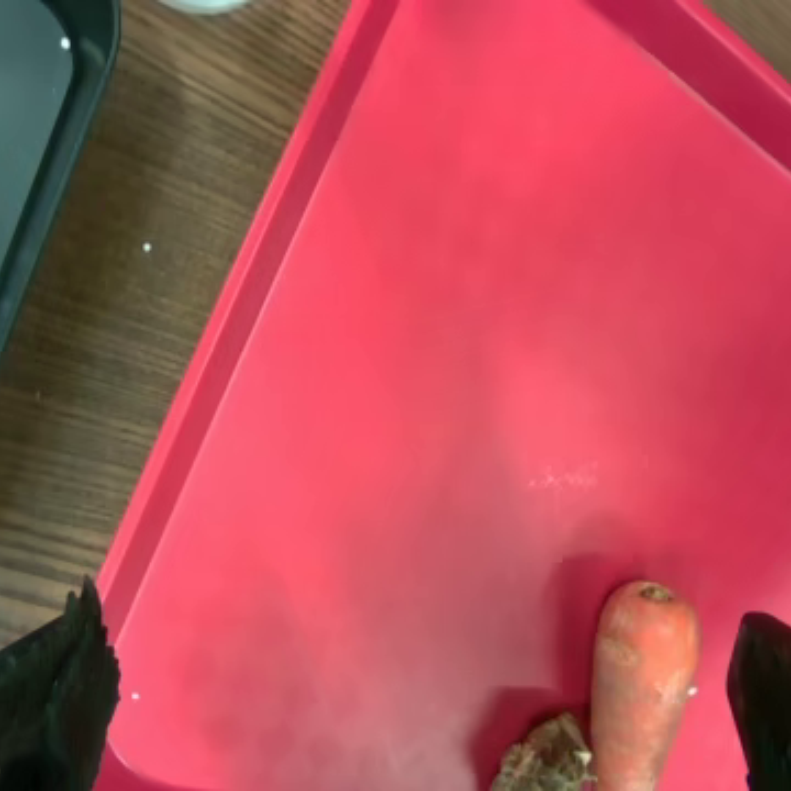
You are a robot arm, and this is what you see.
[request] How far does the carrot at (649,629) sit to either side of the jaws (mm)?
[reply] right 77
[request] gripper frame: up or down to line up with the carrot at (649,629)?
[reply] down
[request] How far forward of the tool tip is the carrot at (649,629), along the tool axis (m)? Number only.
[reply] 0.112
